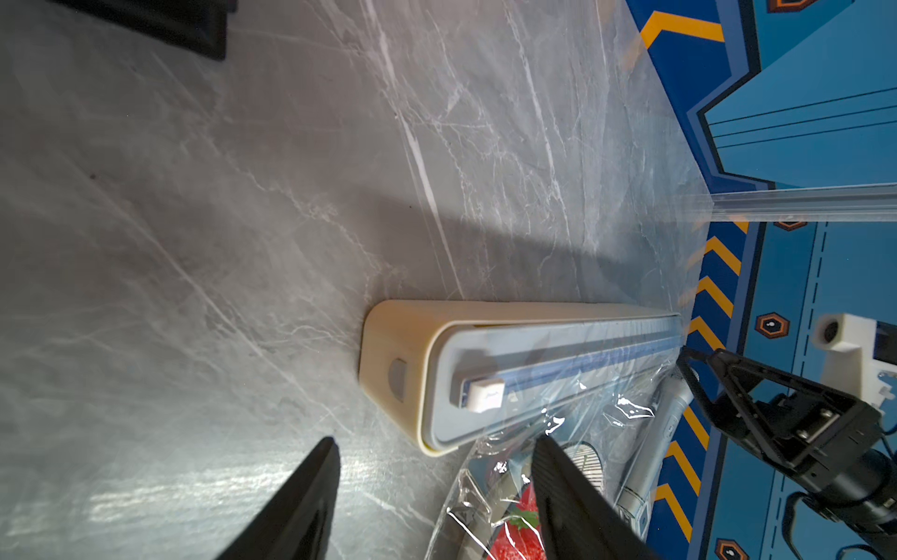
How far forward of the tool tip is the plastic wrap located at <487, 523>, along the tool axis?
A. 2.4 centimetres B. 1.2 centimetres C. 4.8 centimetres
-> C
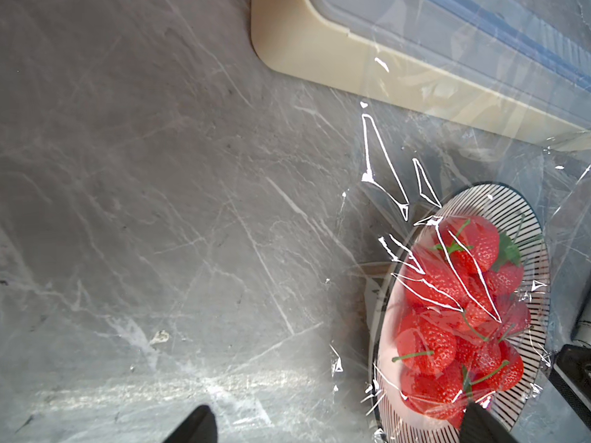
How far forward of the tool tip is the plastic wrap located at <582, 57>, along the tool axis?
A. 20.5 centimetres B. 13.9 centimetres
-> A
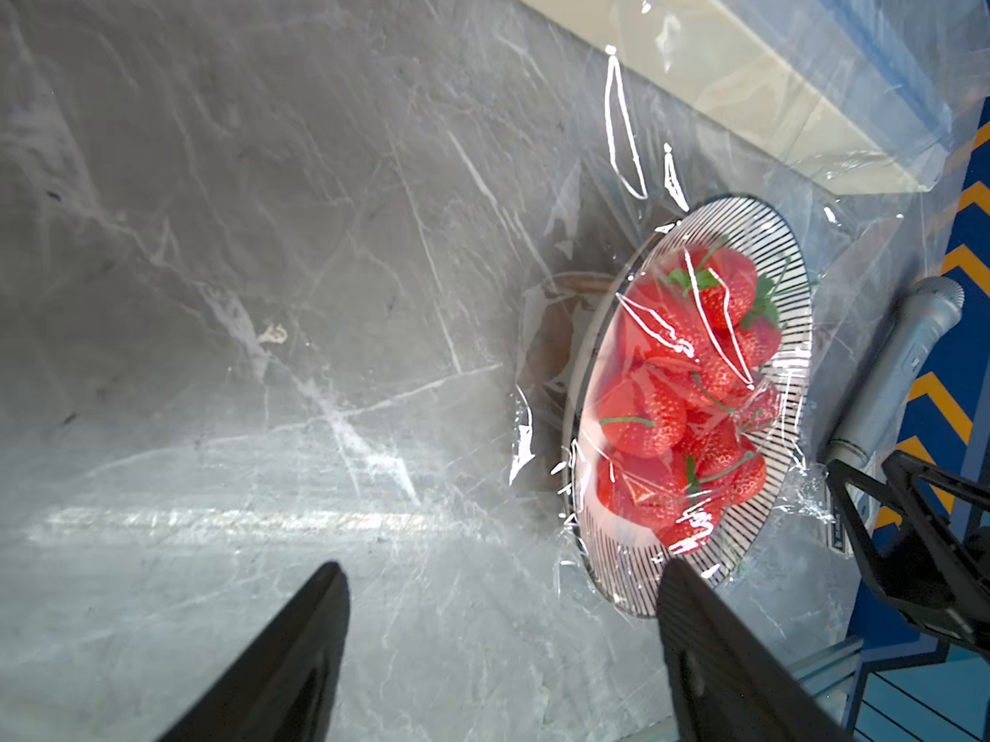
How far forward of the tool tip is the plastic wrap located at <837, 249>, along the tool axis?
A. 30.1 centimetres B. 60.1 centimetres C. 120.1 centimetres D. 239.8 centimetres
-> A
